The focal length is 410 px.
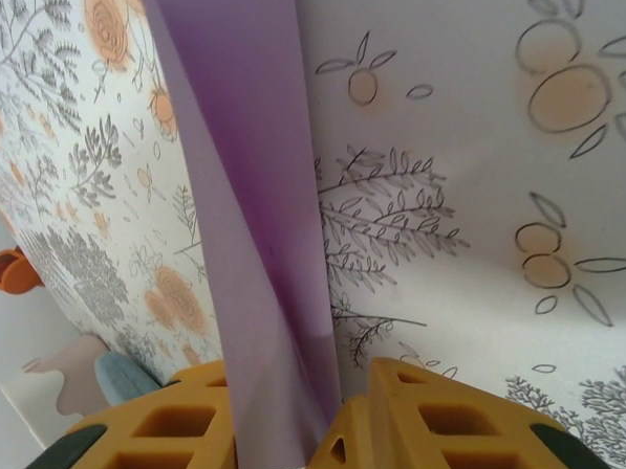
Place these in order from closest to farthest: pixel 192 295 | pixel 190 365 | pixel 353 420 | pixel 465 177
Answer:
pixel 465 177 → pixel 353 420 → pixel 192 295 → pixel 190 365

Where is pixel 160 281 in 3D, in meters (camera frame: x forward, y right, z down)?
(0.242, -0.089, 0.027)

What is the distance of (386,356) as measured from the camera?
140mm

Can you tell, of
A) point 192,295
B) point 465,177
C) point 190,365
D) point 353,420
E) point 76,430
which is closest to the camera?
point 76,430

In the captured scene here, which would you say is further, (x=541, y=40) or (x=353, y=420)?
(x=353, y=420)

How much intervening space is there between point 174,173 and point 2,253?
0.515 meters

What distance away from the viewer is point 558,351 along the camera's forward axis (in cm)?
9.7

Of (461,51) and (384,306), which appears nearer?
(461,51)

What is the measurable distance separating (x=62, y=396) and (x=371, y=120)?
43.0 centimetres

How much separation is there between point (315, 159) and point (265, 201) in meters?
0.019

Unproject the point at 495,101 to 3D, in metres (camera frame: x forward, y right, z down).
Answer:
(0.080, 0.036, -0.026)

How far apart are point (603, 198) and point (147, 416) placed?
9.0 centimetres

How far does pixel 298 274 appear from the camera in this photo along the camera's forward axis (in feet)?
0.436

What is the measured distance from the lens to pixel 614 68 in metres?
0.066

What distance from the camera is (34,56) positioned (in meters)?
0.207

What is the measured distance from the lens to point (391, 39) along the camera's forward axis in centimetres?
8.7

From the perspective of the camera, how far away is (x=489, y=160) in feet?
0.283

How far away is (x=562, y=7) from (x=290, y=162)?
2.77 inches

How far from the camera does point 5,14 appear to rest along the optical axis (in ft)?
0.672

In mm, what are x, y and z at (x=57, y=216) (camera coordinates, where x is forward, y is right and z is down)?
(320, -199, -14)

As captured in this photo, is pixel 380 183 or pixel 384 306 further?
pixel 384 306

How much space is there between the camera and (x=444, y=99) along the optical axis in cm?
8.6
